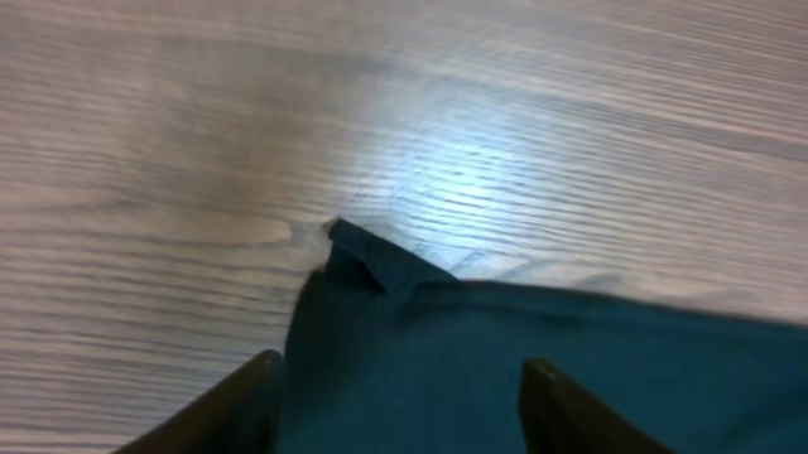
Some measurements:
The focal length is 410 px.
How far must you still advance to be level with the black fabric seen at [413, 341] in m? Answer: 0.104
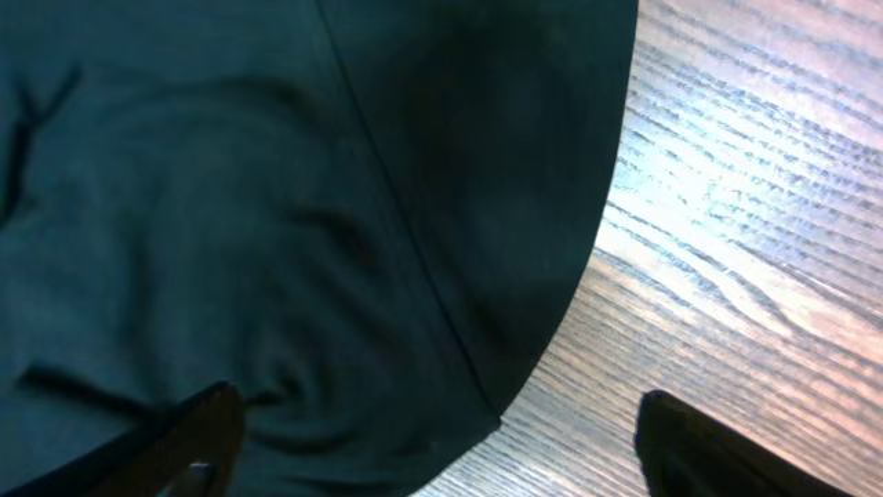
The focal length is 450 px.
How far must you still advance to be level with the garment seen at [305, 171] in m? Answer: 0.079
